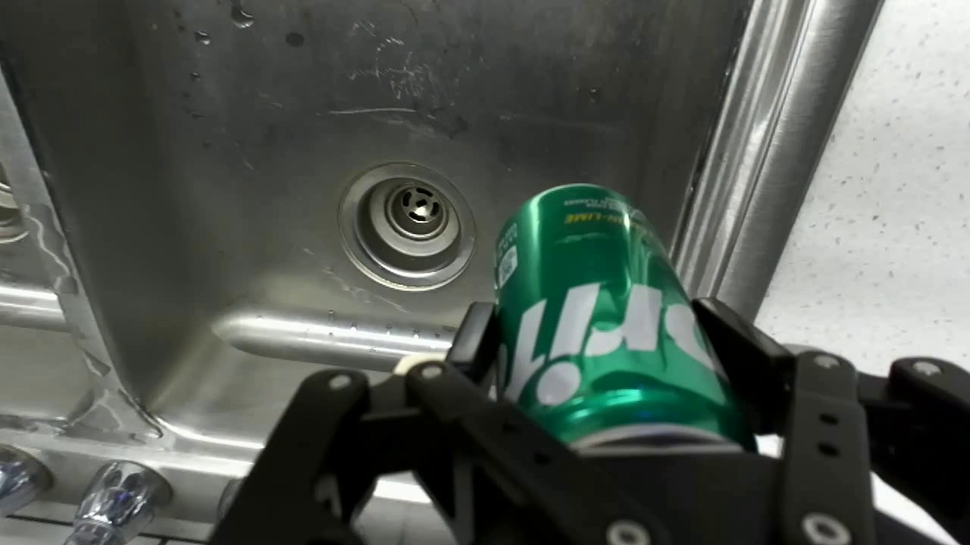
If this photo were printed and then turned round through a full circle, which side would the basin near column 277, row 156 be on, right or left?
left
To set a sponge in the same half of the image as the part of the basin near column 277, row 156, should the robot put it in the right or left half?
left
